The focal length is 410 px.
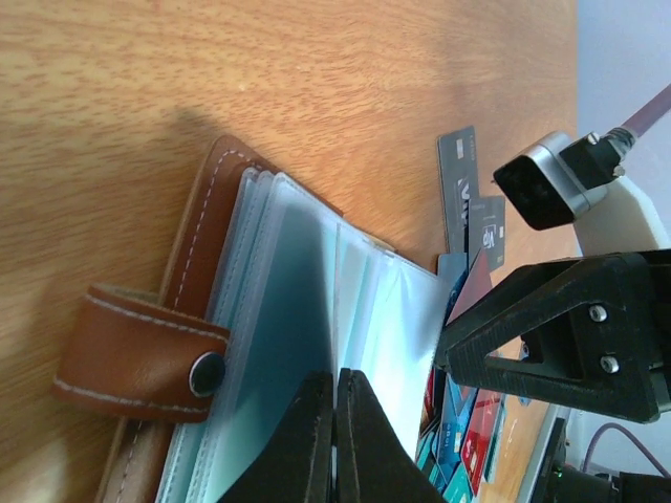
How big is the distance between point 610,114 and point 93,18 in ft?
2.243

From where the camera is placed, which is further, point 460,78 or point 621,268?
point 460,78

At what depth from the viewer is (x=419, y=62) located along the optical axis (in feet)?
0.648

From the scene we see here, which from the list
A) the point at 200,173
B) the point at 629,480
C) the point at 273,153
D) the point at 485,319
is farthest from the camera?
the point at 629,480

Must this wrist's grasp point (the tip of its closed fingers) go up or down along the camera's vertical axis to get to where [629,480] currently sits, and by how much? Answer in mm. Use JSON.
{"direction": "down", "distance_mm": 222}

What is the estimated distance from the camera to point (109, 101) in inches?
3.43

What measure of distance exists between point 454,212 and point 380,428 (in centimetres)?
18.8

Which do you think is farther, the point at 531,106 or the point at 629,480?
the point at 629,480

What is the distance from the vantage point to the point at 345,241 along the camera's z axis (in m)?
0.137

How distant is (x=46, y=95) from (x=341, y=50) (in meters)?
0.101

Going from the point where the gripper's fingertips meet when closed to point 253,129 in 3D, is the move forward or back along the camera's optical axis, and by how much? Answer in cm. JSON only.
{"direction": "forward", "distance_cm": 2.3}

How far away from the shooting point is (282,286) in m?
0.112

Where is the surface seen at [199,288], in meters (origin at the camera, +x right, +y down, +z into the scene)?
(-0.031, 0.010, 0.097)

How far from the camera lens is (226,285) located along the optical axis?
0.101m

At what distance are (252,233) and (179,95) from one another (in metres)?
0.038

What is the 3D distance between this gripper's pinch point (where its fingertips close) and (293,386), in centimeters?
2.5

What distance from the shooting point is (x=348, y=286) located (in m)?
0.138

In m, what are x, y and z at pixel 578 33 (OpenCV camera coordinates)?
(0.344, -0.301, 0.568)

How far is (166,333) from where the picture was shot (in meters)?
0.084

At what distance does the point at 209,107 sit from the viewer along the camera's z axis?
10.7 centimetres

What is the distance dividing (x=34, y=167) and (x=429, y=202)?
6.79 inches

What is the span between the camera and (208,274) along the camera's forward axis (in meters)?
0.099

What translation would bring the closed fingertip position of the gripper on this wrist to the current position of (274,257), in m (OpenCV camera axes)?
(-0.016, -0.031, 0.013)

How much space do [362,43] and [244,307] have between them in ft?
0.377

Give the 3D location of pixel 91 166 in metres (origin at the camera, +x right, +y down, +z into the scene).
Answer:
(-0.050, -0.017, 0.085)

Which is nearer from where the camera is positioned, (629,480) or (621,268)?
(621,268)

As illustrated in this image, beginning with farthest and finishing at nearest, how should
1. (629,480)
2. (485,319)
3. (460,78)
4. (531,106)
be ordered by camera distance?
1. (629,480)
2. (531,106)
3. (460,78)
4. (485,319)
